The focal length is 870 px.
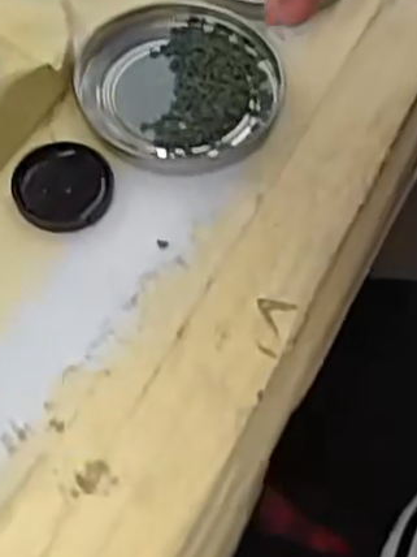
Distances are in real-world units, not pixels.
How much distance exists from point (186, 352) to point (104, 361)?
1.07 inches

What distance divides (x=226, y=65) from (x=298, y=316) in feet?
0.361

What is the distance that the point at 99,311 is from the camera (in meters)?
0.295

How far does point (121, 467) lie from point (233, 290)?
0.073 metres

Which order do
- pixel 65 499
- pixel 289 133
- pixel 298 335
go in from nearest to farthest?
pixel 65 499 < pixel 298 335 < pixel 289 133

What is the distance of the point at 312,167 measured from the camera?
33.2 cm

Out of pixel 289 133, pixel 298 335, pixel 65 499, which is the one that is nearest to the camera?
pixel 65 499

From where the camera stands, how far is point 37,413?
10.78 inches

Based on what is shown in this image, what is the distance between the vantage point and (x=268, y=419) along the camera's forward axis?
0.285 metres

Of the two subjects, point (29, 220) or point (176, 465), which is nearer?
point (176, 465)

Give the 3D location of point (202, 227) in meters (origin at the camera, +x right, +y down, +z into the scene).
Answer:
(-0.002, -0.018, 0.314)

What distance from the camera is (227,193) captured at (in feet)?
1.058

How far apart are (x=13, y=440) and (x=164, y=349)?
0.057 m

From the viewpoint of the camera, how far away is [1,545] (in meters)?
0.252

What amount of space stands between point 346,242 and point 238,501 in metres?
0.100

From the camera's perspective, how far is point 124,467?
0.268 m

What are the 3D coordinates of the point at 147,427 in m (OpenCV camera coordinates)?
(-0.019, 0.047, 0.276)

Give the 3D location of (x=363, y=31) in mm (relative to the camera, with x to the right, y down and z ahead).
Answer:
(63, -100, 362)

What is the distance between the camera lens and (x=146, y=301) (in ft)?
0.973

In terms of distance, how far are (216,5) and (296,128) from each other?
2.57 inches

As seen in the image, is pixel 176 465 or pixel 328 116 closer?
pixel 176 465

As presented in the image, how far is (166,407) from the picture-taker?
28.0 centimetres

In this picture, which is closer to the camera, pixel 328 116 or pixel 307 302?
pixel 307 302
